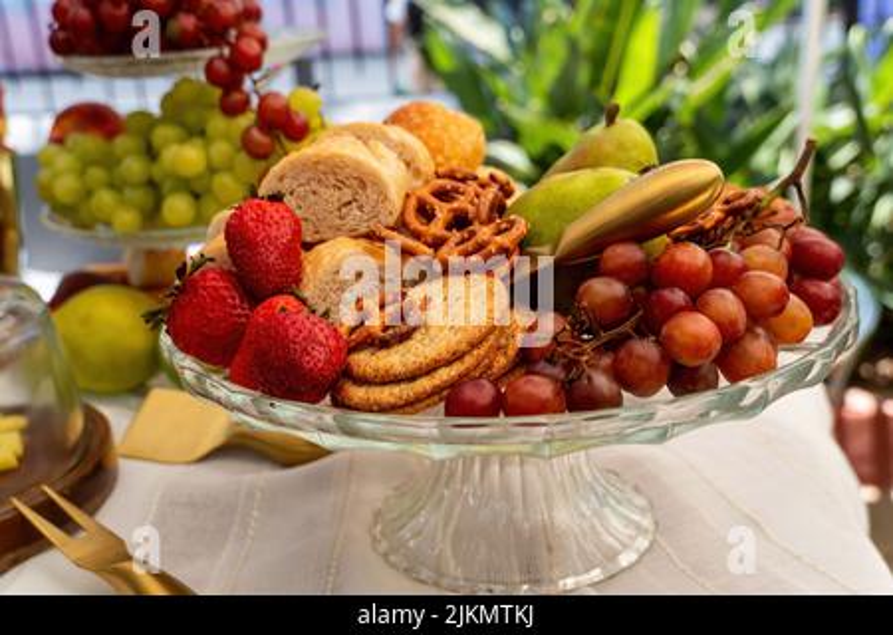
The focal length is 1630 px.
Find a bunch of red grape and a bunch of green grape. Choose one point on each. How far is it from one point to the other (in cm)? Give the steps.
Bunch of red grape: at (673, 322), depth ~ 65.3 cm
Bunch of green grape: at (161, 163), depth ~ 89.8 cm
Difference in the image plane ~ 26.2 cm
Depth difference = 89.8 - 65.3 = 24.5 cm
Straight-line distance = sqrt(difference in the image plane**2 + depth difference**2) = sqrt(26.2**2 + 24.5**2) = 35.9 cm
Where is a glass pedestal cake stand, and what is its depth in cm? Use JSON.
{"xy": [520, 471], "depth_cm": 76.3}
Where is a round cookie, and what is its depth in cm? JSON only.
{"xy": [413, 385], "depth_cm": 65.0}
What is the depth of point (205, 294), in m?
0.68
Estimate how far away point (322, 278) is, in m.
0.69
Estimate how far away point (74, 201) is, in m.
0.93
